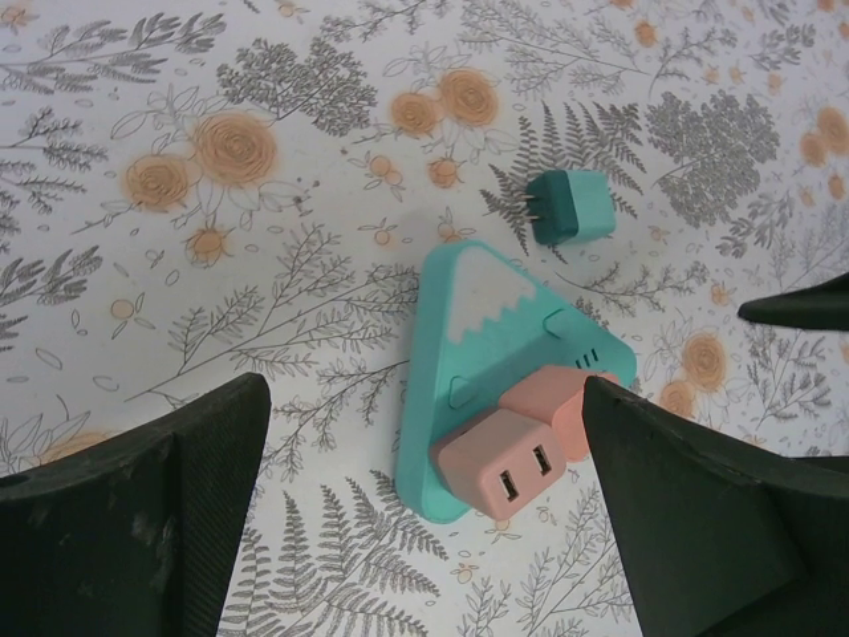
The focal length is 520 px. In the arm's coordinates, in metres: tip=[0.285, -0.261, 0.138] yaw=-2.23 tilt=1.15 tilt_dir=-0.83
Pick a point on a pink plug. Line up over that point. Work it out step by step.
Pink plug: at (502, 458)
Spot straight below the gripper: (337, 413)
Offset right in the image ≈ 0.050 m
Offset up in the image ≈ -0.021 m
Image right, in the arm's axes = (cos(yaw), sin(yaw)) = (cos(-2.23), sin(-2.23)) = (-0.612, -0.790)
Image up, in the arm's axes = (-sin(yaw), cos(yaw)) = (0.790, -0.612)
Move = offset right · image right + offset up · image up = 0.050 · (-0.612, -0.790) + (-0.021) · (0.790, -0.612) = (-0.047, -0.027) m
New position = tip + move = (0.285, -0.261) + (-0.047, -0.027) = (0.238, -0.288) m
Length of the move = √((-0.047)² + (-0.027)²) = 0.054 m
Lined up before the move (within 0.02 m)? 0.054 ≥ 0.02, so no
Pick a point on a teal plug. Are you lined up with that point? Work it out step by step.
Teal plug: at (571, 202)
Spot straight below the gripper: (337, 413)
Offset right in the image ≈ 0.125 m
Offset up in the image ≈ 0.124 m
Image right, in the arm's axes = (cos(yaw), sin(yaw)) = (cos(-2.23), sin(-2.23)) = (-0.612, -0.790)
Image up, in the arm's axes = (-sin(yaw), cos(yaw)) = (0.790, -0.612)
Move = offset right · image right + offset up · image up = 0.125 · (-0.612, -0.790) + 0.124 · (0.790, -0.612) = (0.021, -0.175) m
New position = tip + move = (0.285, -0.261) + (0.021, -0.175) = (0.306, -0.436) m
Length of the move = √(0.021² + (-0.175)²) = 0.176 m
Lined up (within 0.02 m)? 0.176 ≥ 0.02, so no
